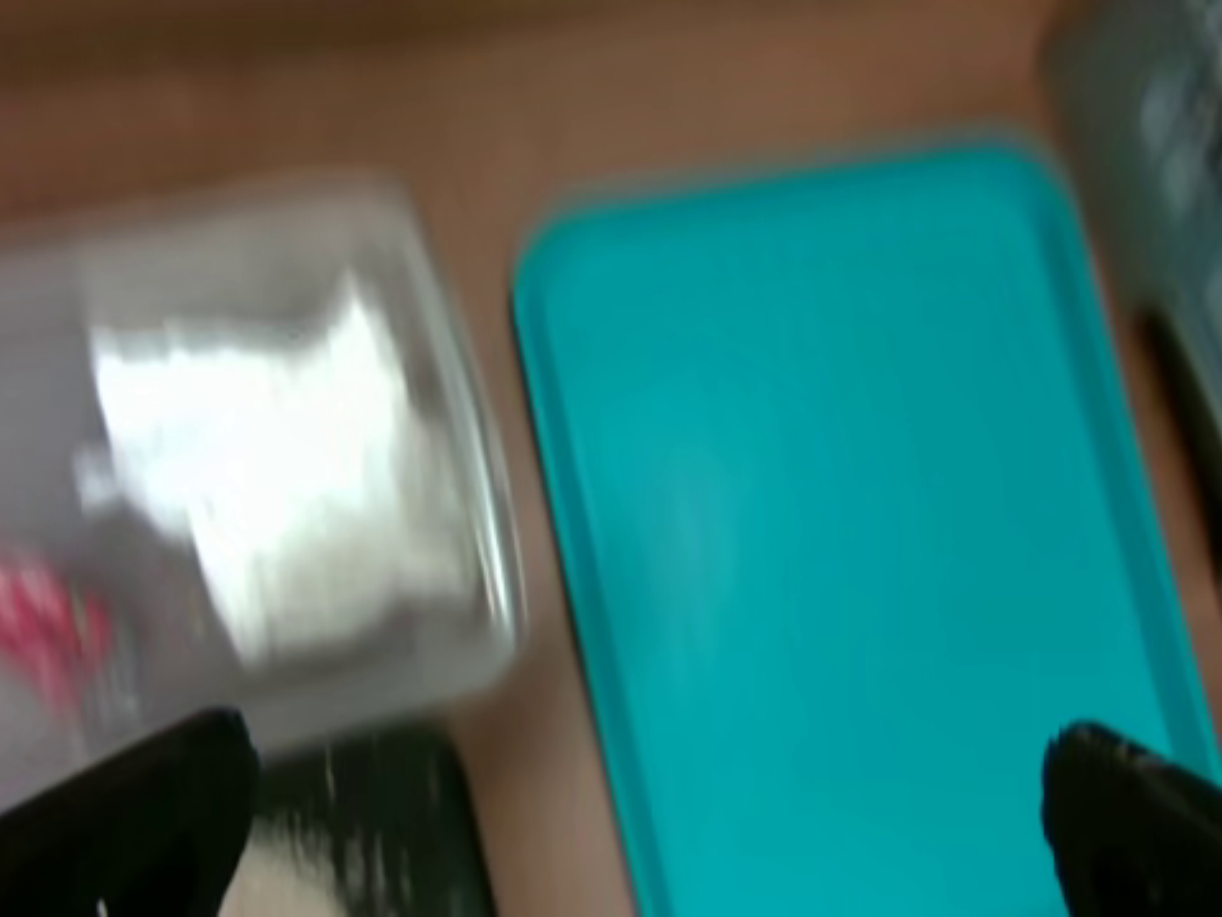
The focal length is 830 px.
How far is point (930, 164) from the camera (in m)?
0.441
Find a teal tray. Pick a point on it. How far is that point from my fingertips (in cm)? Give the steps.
Where the fingertips would meet: pixel (645, 754), depth ~ 9.5 cm
Teal tray: pixel (869, 582), depth ~ 42.0 cm
Ahead = object depth - fingertip depth = 42.0 - 9.5 = 32.5 cm
Right of the fingertips ~ 11.0 cm
Down from the fingertips ~ 2.8 cm
Distance = sqrt(ahead**2 + right**2 + down**2) = sqrt(32.5**2 + 11.0**2 + 2.8**2) = 34.4 cm
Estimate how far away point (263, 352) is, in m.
0.369
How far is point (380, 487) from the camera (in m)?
0.360
